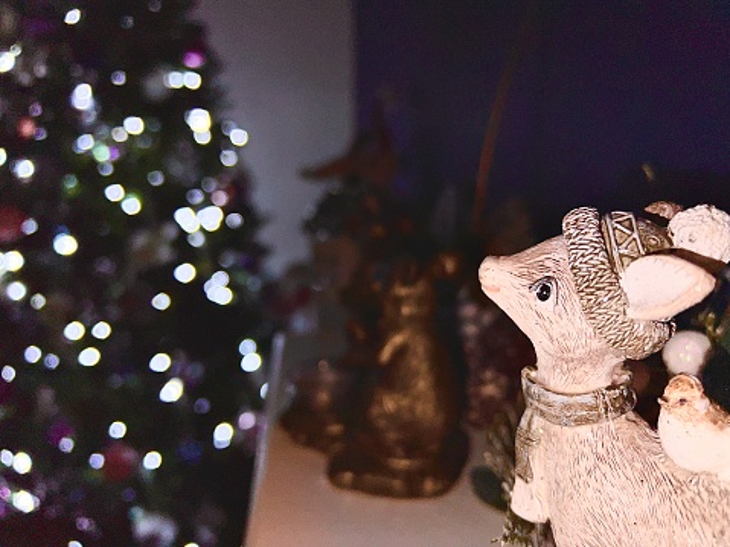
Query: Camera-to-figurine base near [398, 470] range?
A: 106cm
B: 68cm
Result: B
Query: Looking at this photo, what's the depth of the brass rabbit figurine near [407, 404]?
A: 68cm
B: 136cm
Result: A
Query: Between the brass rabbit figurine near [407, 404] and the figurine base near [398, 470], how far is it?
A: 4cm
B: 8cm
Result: A
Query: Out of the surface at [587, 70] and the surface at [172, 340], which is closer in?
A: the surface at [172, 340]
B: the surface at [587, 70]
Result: B
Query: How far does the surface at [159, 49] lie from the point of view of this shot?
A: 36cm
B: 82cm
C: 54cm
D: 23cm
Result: B
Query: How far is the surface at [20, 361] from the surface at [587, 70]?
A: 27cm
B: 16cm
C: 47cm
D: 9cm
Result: C
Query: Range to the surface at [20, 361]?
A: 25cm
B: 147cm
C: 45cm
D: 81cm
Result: D
